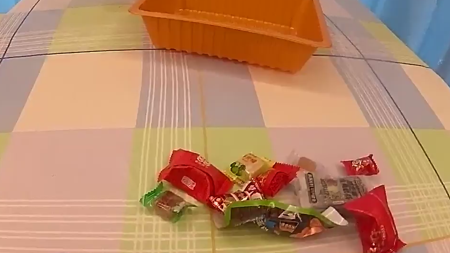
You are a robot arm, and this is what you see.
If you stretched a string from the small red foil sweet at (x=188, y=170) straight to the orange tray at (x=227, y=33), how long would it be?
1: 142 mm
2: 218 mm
2: 218 mm

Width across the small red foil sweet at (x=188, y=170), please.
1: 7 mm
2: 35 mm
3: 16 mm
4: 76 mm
2: 35 mm

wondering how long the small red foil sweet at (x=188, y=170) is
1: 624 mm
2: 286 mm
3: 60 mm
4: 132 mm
3: 60 mm

